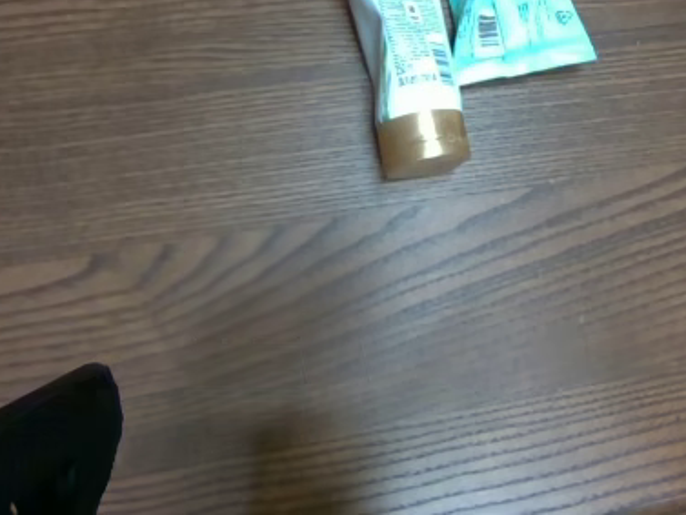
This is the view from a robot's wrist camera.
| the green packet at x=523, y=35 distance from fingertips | 11 in |
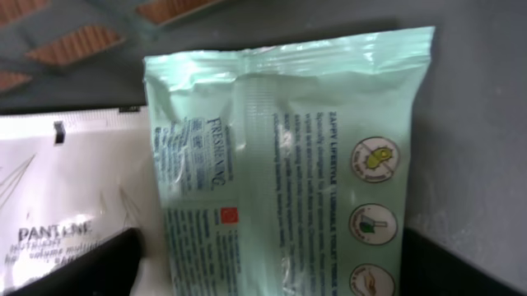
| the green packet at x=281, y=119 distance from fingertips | 2 in |
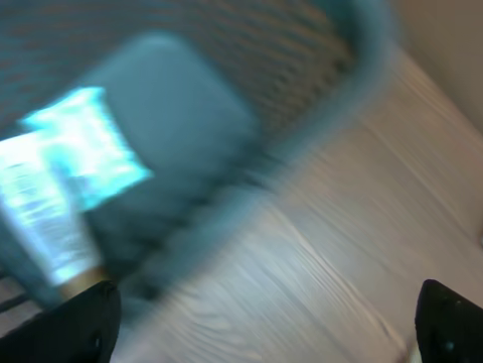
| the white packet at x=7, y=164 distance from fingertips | 16 in |
